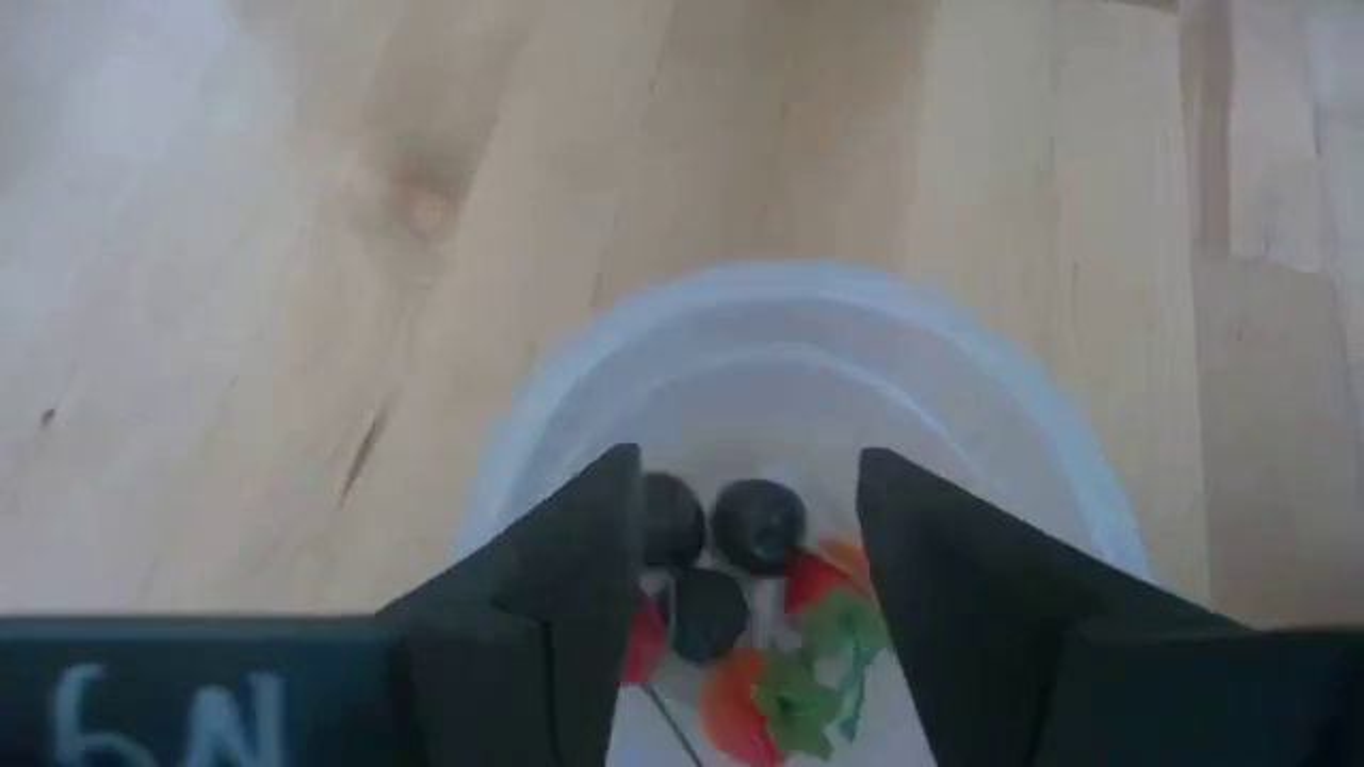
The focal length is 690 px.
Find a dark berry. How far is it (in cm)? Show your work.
Pixel: (708, 616)
Opposite edges: (694, 570), (718, 657)
Size in pixels = √((718 − 694)² + (657 − 570)²) = 90 px
True size ≈ 1.9 cm
Distance from the camera = focal length × true size / size in pixels = 690 × 1.9 / 90 = 14.6 cm
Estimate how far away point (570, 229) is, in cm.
21.7
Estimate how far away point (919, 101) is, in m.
0.23
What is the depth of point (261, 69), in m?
0.23
